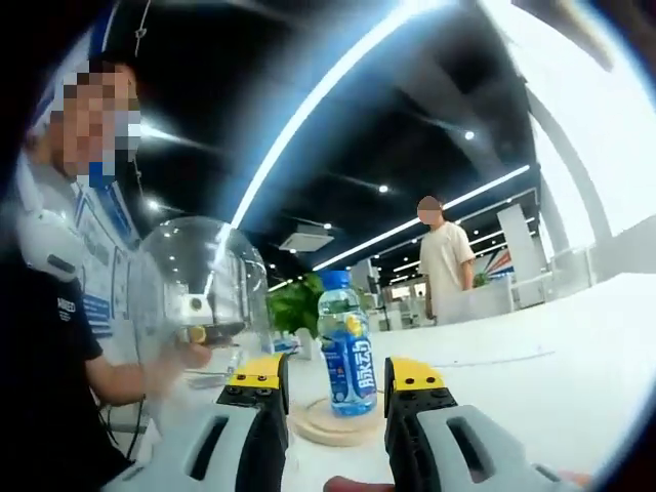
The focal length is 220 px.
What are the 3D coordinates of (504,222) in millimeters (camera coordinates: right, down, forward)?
(4095, -710, 4104)

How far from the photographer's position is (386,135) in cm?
246.4

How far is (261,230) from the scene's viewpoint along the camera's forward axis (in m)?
4.15

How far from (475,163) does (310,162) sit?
8.917ft

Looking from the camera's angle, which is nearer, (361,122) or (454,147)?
(361,122)

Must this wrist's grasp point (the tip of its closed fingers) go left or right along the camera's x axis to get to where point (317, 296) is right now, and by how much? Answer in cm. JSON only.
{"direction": "left", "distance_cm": 7.5}

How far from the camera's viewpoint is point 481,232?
500.0 centimetres

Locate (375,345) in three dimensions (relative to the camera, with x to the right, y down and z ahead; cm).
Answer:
(16.5, 40.3, 85.9)

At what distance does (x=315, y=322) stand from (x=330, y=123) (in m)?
2.34

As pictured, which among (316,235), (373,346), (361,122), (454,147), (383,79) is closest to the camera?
(373,346)

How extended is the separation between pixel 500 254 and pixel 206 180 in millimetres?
6562

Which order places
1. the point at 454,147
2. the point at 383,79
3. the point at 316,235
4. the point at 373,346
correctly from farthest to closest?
the point at 316,235
the point at 454,147
the point at 383,79
the point at 373,346

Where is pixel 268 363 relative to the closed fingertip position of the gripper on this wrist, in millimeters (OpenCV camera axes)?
(-44, -2, -38)

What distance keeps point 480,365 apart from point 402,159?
3087 mm

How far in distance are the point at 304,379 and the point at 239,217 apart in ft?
11.06

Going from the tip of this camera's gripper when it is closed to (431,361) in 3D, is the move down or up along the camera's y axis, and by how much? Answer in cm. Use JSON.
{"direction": "down", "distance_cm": 22.0}

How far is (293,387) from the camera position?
0.42 meters

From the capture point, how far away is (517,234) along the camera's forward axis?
12.502 feet

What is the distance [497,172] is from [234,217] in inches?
195.72

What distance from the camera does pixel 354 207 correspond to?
3.87 m

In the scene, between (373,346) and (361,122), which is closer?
(373,346)

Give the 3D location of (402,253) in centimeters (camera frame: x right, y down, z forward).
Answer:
(173.7, 4.5, 560.3)

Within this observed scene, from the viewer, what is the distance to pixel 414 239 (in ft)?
16.59

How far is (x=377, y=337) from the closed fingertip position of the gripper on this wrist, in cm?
107.6

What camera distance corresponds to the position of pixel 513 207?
3944mm

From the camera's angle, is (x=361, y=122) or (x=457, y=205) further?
(x=457, y=205)

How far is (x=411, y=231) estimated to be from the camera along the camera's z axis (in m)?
4.75
